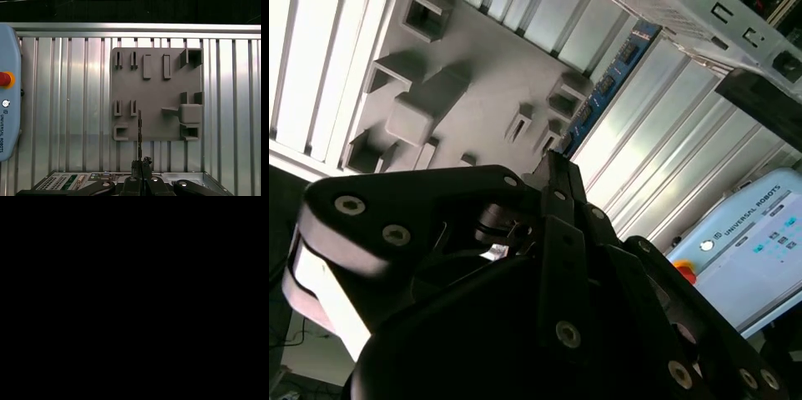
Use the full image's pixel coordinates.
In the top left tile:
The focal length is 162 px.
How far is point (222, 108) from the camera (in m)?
0.382
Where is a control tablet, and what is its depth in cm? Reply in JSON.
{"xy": [8, 118], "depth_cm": 33.7}
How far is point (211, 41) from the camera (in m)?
0.389
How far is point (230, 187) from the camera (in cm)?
37.6
